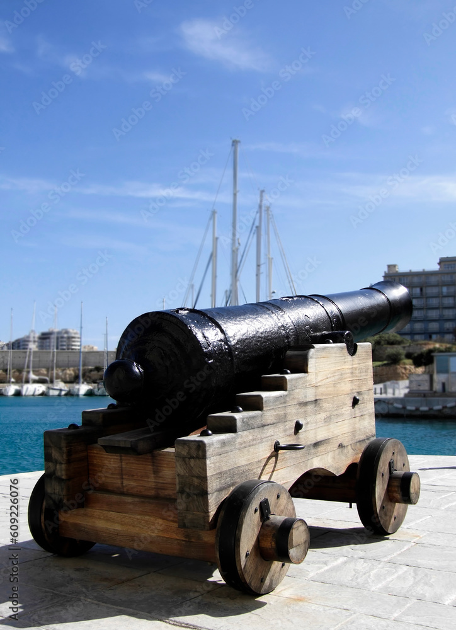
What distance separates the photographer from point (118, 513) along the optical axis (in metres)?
3.13

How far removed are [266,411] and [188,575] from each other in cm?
93

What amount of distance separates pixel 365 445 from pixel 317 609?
1551mm

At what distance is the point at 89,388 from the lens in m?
54.8

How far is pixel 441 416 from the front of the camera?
31.9 m

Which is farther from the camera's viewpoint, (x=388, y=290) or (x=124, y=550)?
(x=388, y=290)

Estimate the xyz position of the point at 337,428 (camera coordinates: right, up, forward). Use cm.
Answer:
(65, -68, 376)

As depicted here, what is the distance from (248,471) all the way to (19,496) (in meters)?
3.03

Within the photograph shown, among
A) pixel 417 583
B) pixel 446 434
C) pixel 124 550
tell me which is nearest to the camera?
pixel 417 583

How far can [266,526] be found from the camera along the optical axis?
2811 millimetres

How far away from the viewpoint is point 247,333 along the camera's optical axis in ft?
11.2

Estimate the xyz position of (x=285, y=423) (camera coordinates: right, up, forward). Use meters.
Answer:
(0.29, -0.55, 3.24)

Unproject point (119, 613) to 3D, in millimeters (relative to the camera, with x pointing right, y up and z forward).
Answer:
(-453, -1251, 2645)

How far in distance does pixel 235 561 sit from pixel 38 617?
2.78ft

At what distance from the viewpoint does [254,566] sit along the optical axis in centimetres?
275

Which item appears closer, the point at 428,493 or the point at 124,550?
the point at 124,550

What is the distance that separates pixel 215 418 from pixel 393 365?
48.5 m

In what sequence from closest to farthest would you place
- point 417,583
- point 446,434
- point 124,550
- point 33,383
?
point 417,583 → point 124,550 → point 446,434 → point 33,383

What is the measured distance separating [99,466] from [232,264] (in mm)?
25103

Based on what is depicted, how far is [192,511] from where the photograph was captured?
274cm

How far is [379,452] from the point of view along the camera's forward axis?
12.7 ft

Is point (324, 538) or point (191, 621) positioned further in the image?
point (324, 538)

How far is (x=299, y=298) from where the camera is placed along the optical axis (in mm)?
4145
